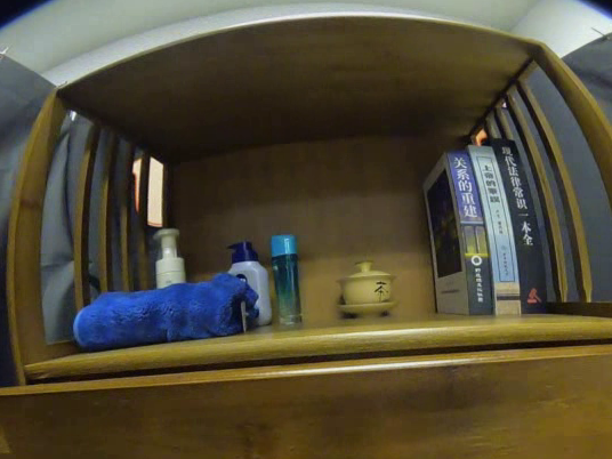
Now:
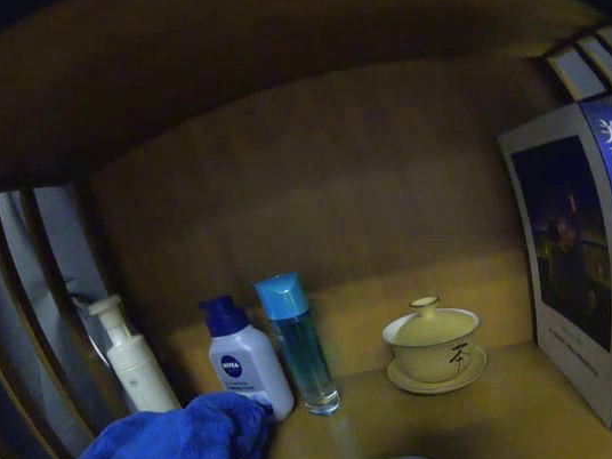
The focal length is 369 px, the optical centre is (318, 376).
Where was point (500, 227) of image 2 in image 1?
[418, 238]
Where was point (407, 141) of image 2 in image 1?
[372, 184]
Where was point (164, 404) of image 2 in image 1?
hidden
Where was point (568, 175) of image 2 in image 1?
[443, 191]
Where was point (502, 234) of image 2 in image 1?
[419, 242]
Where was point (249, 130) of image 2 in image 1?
[287, 163]
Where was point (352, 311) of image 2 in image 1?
[319, 275]
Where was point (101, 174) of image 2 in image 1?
[185, 165]
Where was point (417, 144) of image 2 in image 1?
[378, 186]
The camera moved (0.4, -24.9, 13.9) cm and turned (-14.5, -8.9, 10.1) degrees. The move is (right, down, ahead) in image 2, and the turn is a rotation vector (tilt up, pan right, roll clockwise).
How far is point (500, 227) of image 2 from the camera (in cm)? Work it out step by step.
Match in image 1: (418, 238)
Lens distortion: too large to triangulate
Depth ≈ 28.7 cm
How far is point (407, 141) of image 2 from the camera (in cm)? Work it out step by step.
Match in image 1: (372, 184)
Lens distortion: too large to triangulate
Depth ≈ 26.0 cm
